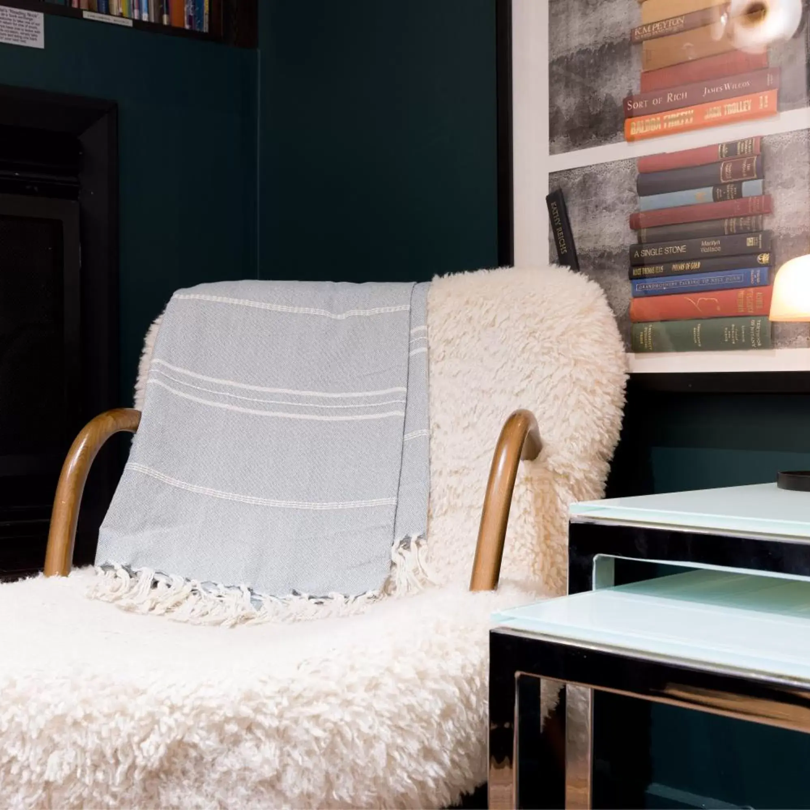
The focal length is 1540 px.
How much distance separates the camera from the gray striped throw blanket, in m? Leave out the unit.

2.34

